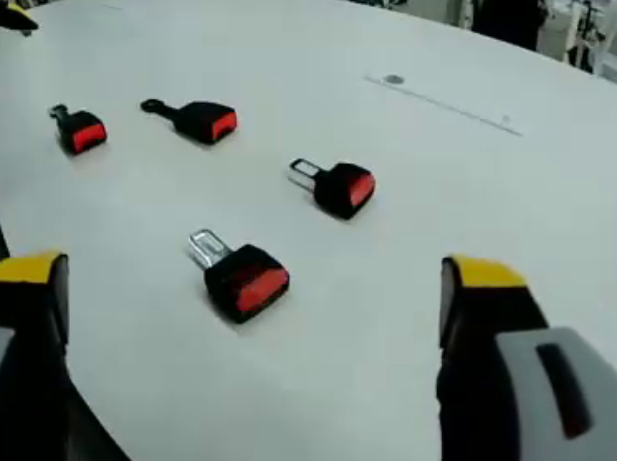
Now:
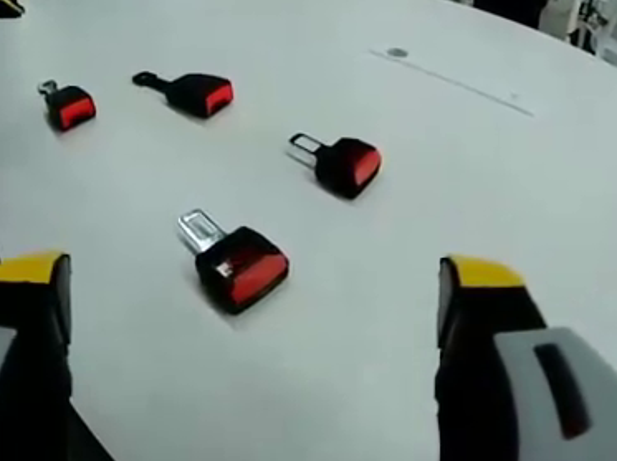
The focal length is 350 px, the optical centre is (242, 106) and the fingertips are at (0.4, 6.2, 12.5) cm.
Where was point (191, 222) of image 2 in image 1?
[199, 240]
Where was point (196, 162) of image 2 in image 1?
[201, 186]
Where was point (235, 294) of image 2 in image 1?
[240, 305]
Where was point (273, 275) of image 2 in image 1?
[276, 287]
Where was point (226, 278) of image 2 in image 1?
[232, 291]
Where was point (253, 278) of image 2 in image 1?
[257, 290]
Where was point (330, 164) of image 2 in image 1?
[327, 187]
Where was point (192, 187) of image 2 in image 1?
[199, 210]
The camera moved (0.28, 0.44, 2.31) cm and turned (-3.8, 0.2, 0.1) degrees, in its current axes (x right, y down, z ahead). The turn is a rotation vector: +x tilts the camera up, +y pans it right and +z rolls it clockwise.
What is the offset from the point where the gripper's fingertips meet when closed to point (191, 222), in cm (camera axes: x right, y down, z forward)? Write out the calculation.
Same point in image 1: (199, 240)
Lens distortion: small
Without the rotation = (199, 240) rotated by (3.8, -0.2, -0.1) degrees = (199, 214)
Disparity in x = 199 - 191 = 8 px, too small to triangulate
Depth by eye ≈ 26.9 cm
Right of the camera ≈ -4.1 cm
Down from the camera ≈ 9.3 cm
Offset = (right, down, depth) - fingertips = (-4.1, 9.3, 26.9) - (0.4, 6.2, 12.5) = (-4.5, 3.1, 14.4) cm
Would closing now pinch that exact spot? no
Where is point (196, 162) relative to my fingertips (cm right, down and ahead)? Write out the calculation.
Same point in image 1: (201, 186)
Lens distortion: small
Without the rotation = (201, 186) rotated by (3.8, -0.2, -0.1) degrees = (200, 162)
Disparity in x = 200 - 196 = 4 px, too small to triangulate
Depth by eye ≈ 33.2 cm
Right of the camera = (x - centre x) × depth / focal length = (196 - 242) × 33.2 / 350 = -4.4 cm
Down from the camera = (y - centre y) × depth / focal length = (162 - 106) × 33.2 / 350 = 5.3 cm
Offset = (right, down, depth) - fingertips = (-4.4, 5.3, 33.2) - (0.4, 6.2, 12.5) = (-4.8, -0.9, 20.7) cm
Would closing now pinch that exact spot? no
